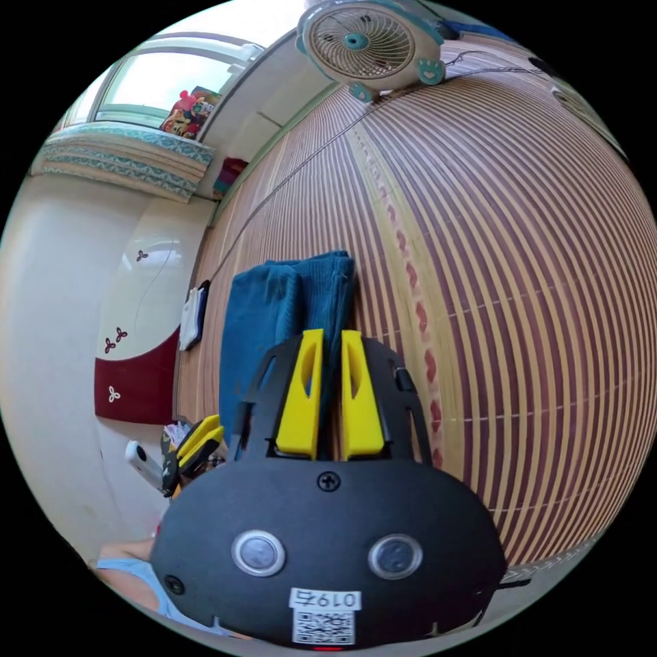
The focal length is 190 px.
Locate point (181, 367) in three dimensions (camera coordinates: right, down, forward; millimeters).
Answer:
(-969, 217, 1033)

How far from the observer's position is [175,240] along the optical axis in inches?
45.25

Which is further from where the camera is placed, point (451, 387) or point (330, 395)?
point (330, 395)

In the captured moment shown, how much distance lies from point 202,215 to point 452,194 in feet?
6.54

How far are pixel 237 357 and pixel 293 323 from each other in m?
0.17

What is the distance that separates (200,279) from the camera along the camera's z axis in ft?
3.69

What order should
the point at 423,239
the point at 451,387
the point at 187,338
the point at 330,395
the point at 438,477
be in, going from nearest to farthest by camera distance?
the point at 438,477
the point at 451,387
the point at 423,239
the point at 330,395
the point at 187,338

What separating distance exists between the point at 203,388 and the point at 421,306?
0.81 meters

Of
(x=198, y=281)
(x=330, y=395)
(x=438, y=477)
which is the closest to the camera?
(x=438, y=477)

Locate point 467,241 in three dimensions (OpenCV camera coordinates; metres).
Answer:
(0.118, -0.078, 0.127)

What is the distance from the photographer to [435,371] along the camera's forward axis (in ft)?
0.45

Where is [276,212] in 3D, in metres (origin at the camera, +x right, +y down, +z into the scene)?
(-0.129, -0.304, 0.414)

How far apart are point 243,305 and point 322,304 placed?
0.21 m

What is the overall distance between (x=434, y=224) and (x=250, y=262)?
437 millimetres

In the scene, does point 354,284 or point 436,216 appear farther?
point 354,284

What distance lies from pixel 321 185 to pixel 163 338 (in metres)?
1.33

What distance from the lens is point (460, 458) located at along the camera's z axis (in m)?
0.11

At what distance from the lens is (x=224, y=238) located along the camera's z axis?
2.777ft

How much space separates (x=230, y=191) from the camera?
121.2 cm

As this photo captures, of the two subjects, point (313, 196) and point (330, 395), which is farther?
point (313, 196)

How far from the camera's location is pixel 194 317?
857 mm

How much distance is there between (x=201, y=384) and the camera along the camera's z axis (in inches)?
27.47

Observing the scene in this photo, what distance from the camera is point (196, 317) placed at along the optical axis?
2.735 feet
